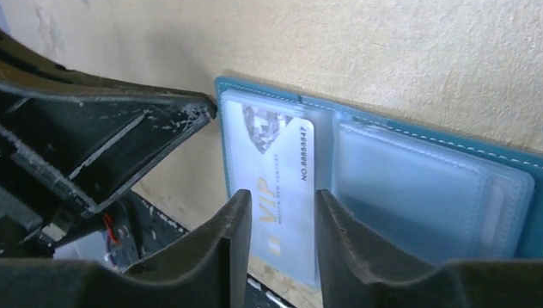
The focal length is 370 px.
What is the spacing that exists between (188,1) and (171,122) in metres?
0.07

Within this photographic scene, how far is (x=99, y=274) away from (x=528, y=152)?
0.368ft

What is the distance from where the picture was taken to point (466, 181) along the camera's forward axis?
114mm

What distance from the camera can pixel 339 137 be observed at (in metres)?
0.14

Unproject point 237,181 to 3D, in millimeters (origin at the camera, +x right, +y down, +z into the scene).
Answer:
(-18, 14, 197)

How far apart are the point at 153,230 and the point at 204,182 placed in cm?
13.5

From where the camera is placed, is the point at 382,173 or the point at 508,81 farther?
the point at 382,173

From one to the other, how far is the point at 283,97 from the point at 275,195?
0.151 feet

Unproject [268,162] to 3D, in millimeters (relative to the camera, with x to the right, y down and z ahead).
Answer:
(-1, 4, 173)

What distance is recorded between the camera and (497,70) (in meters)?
0.10

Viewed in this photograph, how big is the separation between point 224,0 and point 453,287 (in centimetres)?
17.3

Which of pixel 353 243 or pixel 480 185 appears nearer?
pixel 353 243

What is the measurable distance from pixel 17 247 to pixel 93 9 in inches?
8.74

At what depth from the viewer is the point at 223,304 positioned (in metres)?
0.08

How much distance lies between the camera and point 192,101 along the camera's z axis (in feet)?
0.64

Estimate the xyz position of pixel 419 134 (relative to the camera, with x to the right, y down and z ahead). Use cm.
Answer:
(5.0, -0.7, 12.5)

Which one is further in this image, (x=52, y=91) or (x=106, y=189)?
(x=106, y=189)

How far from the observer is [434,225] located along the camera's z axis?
12.6 centimetres

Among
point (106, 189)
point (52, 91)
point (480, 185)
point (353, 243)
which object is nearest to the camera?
point (353, 243)

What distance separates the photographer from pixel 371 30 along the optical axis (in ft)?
0.41

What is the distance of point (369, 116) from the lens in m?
0.14

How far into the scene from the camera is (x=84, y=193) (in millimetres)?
191

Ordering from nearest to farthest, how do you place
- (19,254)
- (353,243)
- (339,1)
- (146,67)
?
(353,243) → (339,1) → (146,67) → (19,254)
